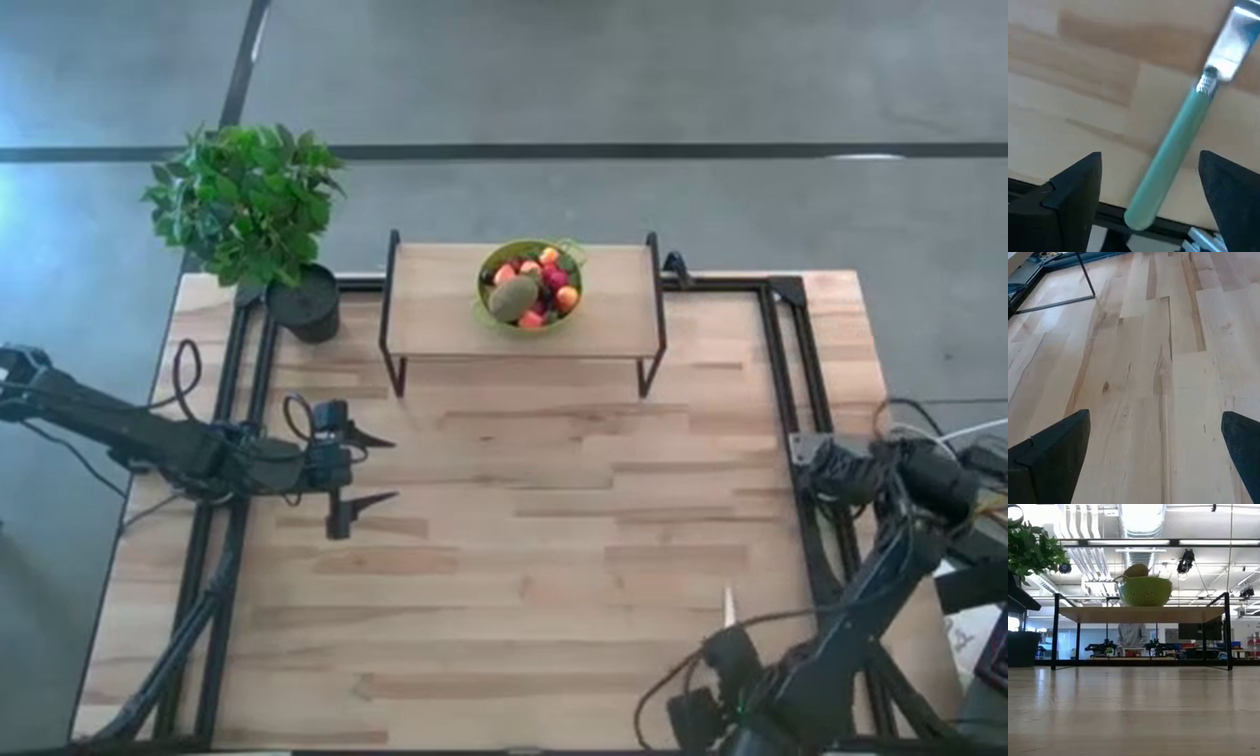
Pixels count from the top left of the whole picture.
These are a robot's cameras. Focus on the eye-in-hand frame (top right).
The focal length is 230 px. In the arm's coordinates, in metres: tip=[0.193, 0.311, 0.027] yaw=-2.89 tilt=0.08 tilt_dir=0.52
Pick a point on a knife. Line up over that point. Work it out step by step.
Knife: at (1181, 143)
Going straight down, the gripper lands at: (1156, 131)
Gap right in the image ≈ 0.016 m
Gap up in the image ≈ -0.005 m
Image right, in the arm's axes = (cos(yaw), sin(yaw)) = (cos(-2.89), sin(-2.89)) = (-0.969, -0.249)
Image up, in the arm's axes = (-sin(yaw), cos(yaw)) = (0.249, -0.969)
Move = gap right × image right + gap up × image up = 0.016 × (-0.969, -0.249) + (-0.005) × (0.249, -0.969) = (-0.017, 0.001) m
Target = tip + move = (0.193, 0.311) + (-0.017, 0.001) = (0.176, 0.312) m
Length of the move = √((-0.017)² + 0.001²) = 0.017 m
Already lined up (within 0.02 m)? 0.017 < 0.02, so yes
